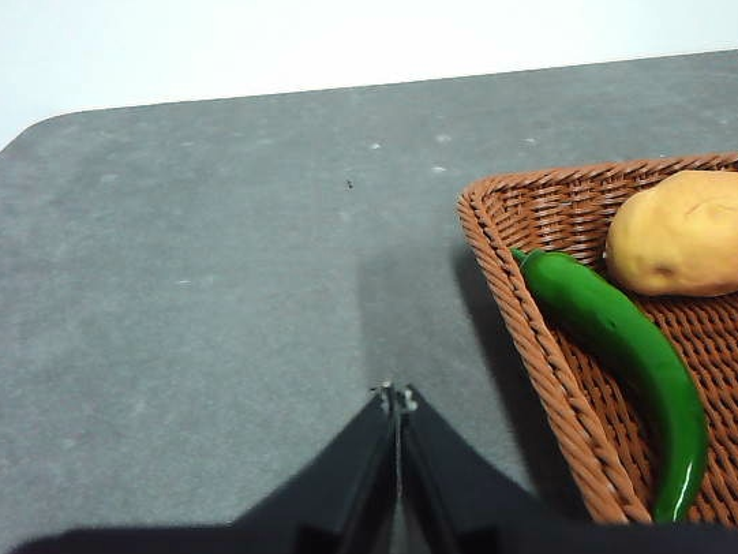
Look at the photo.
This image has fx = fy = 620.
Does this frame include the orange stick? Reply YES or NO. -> NO
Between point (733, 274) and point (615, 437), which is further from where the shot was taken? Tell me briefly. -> Point (733, 274), by depth.
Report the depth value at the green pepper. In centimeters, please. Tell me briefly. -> 25.9 cm.
